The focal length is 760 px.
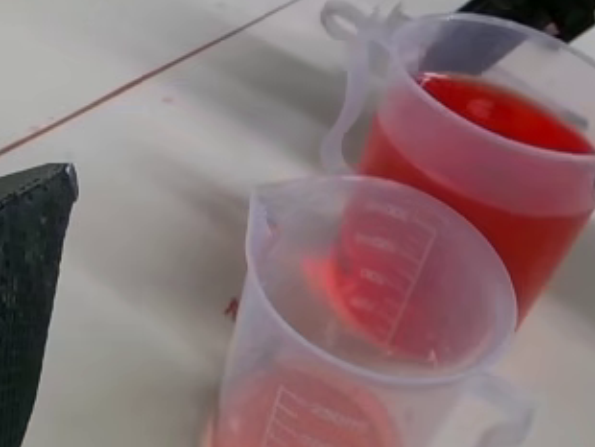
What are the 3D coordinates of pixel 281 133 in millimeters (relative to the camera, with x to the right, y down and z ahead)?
(-8, -46, 383)

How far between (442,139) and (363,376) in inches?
3.46

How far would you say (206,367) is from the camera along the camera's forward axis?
27.0cm

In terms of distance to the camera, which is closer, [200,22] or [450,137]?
[450,137]

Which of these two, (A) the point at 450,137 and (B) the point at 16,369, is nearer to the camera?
(B) the point at 16,369

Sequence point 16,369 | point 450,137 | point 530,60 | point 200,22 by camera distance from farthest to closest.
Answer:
point 200,22 → point 530,60 → point 450,137 → point 16,369

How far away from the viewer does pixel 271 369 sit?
0.201 m

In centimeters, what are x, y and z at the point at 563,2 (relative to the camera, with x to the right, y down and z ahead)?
(12.2, -10.1, 34.1)

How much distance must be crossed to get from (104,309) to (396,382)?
0.422 ft

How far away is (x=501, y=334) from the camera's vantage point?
0.202m

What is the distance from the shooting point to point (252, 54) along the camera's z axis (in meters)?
0.433

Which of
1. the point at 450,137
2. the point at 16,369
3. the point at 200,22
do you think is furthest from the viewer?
the point at 200,22

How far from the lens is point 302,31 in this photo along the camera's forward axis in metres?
0.465

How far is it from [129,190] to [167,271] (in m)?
0.049

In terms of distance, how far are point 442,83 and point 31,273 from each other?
23.0 cm

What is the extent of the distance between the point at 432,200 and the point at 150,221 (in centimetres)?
13.4

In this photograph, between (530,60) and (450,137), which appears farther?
(530,60)

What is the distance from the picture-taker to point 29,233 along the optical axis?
0.282ft

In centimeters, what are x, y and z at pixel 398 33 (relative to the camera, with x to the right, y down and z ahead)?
(3.7, -7.1, 27.6)

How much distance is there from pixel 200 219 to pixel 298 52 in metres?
0.165

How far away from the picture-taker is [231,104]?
1.284 ft

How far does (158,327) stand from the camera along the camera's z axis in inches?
10.88

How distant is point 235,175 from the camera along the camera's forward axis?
13.79 inches
